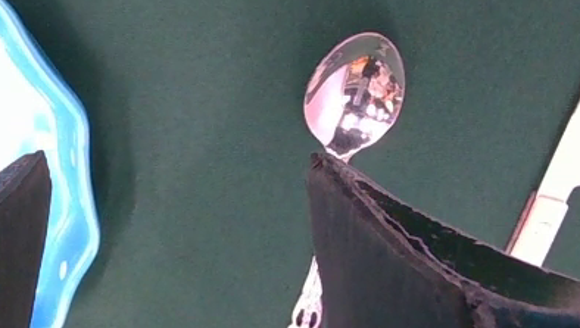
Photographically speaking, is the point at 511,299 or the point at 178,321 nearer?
the point at 511,299

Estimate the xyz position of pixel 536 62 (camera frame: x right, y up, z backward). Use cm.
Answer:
(8.7, 3.7, -24.4)

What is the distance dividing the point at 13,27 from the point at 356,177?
0.14 m

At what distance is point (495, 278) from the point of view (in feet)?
0.27

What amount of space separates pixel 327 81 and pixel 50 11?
0.11 meters

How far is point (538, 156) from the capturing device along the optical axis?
259 mm

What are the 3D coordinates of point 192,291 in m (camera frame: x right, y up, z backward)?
(-0.043, -0.055, -0.280)

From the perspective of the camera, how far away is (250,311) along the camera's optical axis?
0.28 metres

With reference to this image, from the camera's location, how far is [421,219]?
0.11 meters

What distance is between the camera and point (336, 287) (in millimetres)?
128

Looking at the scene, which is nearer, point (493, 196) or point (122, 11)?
point (122, 11)

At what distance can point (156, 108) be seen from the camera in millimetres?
245

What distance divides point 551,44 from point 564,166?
1.91 inches

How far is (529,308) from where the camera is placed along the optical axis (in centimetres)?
6.5

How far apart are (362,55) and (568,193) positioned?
0.10m

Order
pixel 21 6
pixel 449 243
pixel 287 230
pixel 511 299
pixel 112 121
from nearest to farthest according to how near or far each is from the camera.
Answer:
1. pixel 511 299
2. pixel 449 243
3. pixel 21 6
4. pixel 112 121
5. pixel 287 230

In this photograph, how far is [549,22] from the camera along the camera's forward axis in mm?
238

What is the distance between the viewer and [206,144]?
0.25 m

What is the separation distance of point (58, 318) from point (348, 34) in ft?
0.53

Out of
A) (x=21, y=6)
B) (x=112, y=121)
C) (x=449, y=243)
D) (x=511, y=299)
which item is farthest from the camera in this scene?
(x=112, y=121)

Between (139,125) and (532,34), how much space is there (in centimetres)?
14.9

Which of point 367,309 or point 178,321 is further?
point 178,321

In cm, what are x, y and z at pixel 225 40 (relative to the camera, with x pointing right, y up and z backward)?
(-2.4, 4.6, -23.5)
